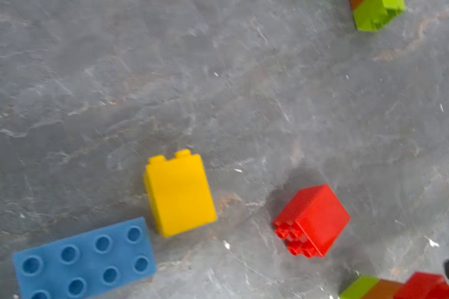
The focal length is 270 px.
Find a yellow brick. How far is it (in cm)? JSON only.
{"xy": [177, 186], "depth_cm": 15.2}
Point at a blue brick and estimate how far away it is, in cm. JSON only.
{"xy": [77, 268], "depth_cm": 13.8}
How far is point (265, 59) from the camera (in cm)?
22.5
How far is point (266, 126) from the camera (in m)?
0.216
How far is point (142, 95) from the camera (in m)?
0.182
